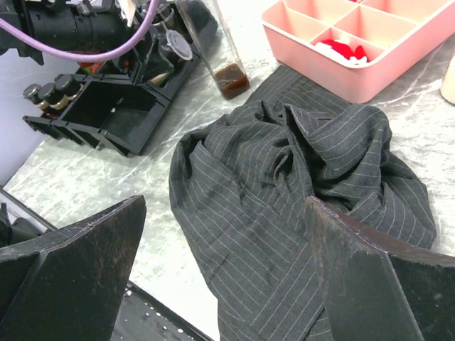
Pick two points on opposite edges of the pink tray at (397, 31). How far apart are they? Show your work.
Actual span ≈ 24.2 cm
Edge pixels: (272, 51), (429, 51)
Apparent span = 429 - 272 = 157 px
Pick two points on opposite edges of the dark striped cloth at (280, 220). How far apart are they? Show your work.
Actual span ≈ 26.4 cm
Edge pixels: (204, 275), (389, 143)
Apparent span = sqrt((389 - 204)^2 + (275 - 143)^2) = 227 px
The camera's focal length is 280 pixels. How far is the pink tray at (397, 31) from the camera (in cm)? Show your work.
Distance from the camera = focal length * actual span / apparent span = 280 * 24.2 / 157 = 43.2 cm
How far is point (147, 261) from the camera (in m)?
0.403
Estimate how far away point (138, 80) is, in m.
0.436
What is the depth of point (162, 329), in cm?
34.5
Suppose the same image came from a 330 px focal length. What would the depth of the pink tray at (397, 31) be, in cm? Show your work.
Distance from the camera = focal length * actual span / apparent span = 330 * 24.2 / 157 = 50.9 cm
